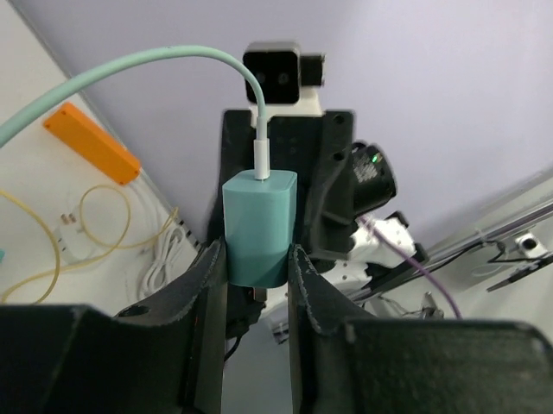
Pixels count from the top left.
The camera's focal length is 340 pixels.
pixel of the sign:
not found
distance camera to the plug @ (259, 224):
5 in
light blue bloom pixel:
not found
line length pixel (117, 187) to pixel (225, 46):
14 in
